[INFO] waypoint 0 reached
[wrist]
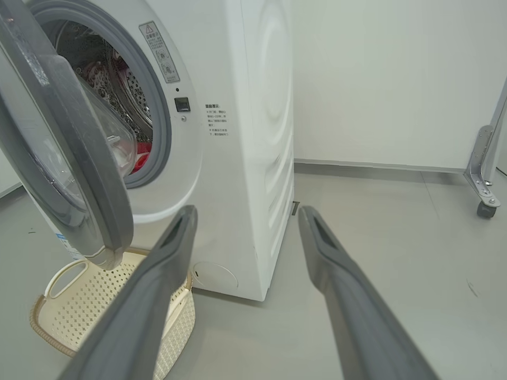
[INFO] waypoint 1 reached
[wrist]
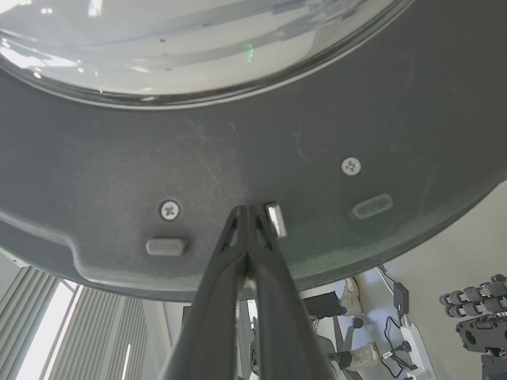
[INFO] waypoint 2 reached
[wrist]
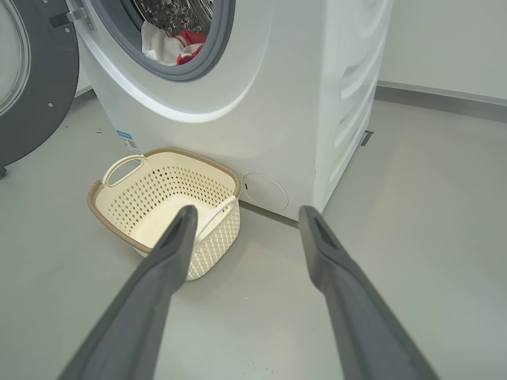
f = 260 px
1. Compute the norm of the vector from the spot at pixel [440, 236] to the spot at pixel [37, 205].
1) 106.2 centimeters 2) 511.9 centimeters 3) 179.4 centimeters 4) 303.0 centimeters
1) 106.2 centimeters
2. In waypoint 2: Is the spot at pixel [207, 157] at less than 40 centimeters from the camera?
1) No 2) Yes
1) No
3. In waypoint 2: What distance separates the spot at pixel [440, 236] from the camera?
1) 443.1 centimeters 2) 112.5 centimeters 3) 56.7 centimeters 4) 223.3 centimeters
3) 56.7 centimeters
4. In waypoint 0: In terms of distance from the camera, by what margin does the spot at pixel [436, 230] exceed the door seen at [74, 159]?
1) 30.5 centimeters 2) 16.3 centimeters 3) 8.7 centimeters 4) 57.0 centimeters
4) 57.0 centimeters
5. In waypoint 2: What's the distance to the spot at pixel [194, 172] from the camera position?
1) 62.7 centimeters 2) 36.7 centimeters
1) 62.7 centimeters
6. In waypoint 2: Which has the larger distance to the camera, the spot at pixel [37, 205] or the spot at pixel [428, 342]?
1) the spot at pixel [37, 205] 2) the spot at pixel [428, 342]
1) the spot at pixel [37, 205]
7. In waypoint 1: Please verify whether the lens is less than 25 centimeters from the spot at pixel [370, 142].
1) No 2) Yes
2) Yes
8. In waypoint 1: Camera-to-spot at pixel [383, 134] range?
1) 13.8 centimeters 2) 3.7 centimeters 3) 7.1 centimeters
1) 13.8 centimeters
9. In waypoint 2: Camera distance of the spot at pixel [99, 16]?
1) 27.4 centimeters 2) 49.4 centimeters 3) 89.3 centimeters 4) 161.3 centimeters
2) 49.4 centimeters
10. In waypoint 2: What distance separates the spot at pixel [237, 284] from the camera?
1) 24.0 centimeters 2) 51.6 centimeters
2) 51.6 centimeters
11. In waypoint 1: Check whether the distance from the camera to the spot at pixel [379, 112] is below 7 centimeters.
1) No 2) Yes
1) No
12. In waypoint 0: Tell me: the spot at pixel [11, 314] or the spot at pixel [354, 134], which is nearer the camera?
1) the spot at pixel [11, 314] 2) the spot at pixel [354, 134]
1) the spot at pixel [11, 314]
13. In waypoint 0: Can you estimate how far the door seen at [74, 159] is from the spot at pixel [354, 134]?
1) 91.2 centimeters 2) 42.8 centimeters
1) 91.2 centimeters
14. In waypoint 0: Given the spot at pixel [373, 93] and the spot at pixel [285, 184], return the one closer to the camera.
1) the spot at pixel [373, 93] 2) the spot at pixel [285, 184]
2) the spot at pixel [285, 184]
